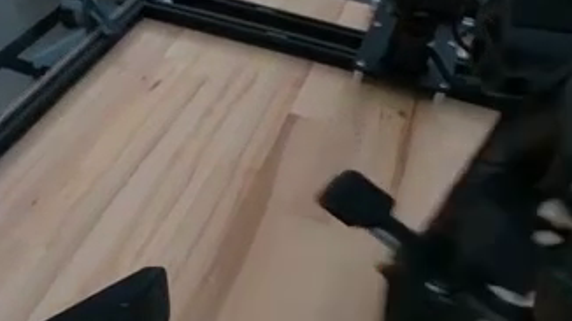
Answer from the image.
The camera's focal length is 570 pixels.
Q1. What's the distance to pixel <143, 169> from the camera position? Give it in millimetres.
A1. approx. 593 mm

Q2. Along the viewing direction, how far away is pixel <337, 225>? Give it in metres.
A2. approx. 0.565 m

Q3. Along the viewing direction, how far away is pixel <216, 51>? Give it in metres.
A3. approx. 0.772 m

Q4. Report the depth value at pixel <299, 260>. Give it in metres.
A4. approx. 0.528 m

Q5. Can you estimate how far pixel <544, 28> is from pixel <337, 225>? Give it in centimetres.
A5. approx. 29.0 cm

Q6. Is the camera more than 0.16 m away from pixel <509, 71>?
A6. yes

